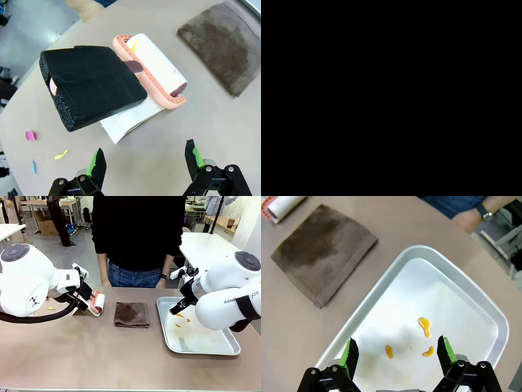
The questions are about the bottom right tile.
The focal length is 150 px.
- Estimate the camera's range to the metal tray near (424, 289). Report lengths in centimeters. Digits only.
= 26.4
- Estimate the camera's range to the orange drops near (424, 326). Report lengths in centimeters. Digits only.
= 25.4
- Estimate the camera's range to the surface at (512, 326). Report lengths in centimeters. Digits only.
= 28.3
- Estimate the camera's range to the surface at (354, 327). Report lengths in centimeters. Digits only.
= 22.8
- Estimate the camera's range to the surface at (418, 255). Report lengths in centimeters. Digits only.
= 26.6
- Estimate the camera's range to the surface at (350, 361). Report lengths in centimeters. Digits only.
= 10.9
